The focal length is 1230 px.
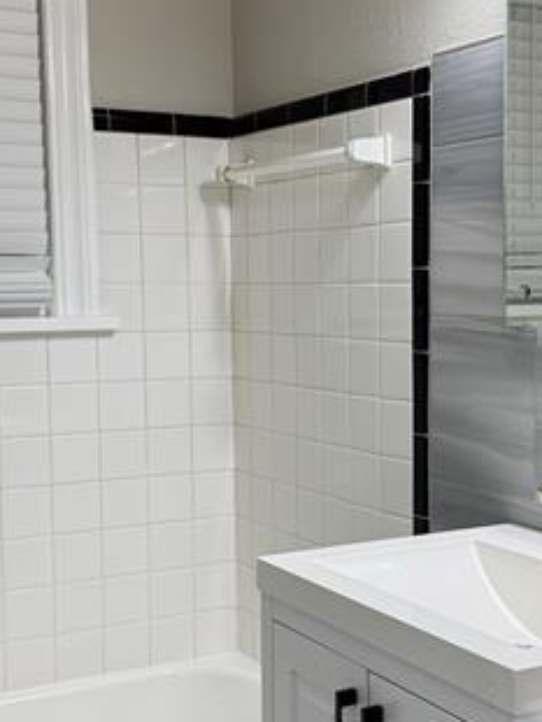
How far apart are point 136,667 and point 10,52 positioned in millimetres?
1480

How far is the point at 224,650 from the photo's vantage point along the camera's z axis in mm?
3142

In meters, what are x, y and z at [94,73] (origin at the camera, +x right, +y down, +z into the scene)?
(-0.41, -0.67, 2.91)

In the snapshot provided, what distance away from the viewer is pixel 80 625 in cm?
295

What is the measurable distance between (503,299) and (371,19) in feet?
2.34

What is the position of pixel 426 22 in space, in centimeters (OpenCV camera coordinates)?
(29, -64, 232)

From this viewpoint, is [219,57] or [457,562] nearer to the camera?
[457,562]

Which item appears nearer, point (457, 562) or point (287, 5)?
point (457, 562)

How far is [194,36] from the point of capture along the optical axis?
3026 millimetres

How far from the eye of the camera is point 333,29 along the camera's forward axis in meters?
2.62

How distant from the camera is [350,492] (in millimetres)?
2632

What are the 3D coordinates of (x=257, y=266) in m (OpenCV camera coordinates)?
(-0.03, -0.23, 2.97)

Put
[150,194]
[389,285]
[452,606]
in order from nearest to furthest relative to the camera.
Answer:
[452,606], [389,285], [150,194]

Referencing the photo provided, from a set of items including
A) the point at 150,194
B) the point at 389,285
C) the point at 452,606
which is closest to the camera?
the point at 452,606

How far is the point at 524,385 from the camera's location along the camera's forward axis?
2088mm

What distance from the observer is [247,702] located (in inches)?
116

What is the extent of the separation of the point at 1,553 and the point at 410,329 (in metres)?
1.12

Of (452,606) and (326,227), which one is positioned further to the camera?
(326,227)

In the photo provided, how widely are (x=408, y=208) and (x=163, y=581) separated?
3.92 ft

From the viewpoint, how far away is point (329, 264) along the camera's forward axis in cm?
266

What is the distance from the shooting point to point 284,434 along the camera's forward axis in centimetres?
289

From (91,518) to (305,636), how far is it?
50.7 inches

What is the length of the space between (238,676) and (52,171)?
1284mm
